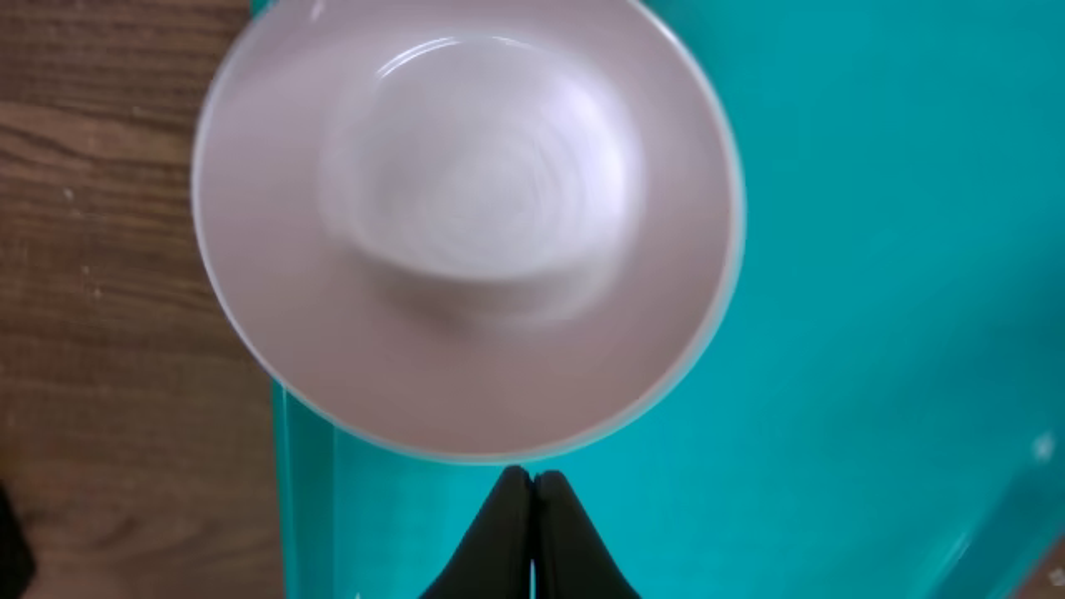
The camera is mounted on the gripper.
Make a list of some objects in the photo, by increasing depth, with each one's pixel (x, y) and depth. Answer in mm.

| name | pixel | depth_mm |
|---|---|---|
| light pink bowl | [315, 315] | 140 |
| teal plastic tray | [876, 410] | 202 |

